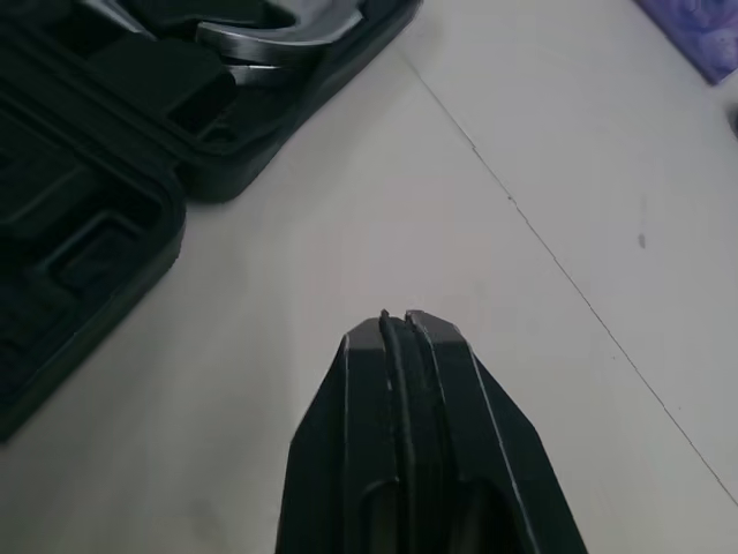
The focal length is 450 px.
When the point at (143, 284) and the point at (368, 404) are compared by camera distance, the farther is the point at (143, 284).
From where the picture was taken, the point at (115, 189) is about 0.131 m away.
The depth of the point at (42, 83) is 0.132 m.
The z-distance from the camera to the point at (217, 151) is 0.145 m.
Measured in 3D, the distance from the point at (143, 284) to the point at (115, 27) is 0.096 m.
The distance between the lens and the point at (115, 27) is 0.157 m.
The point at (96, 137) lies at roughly 0.131 m from the camera.
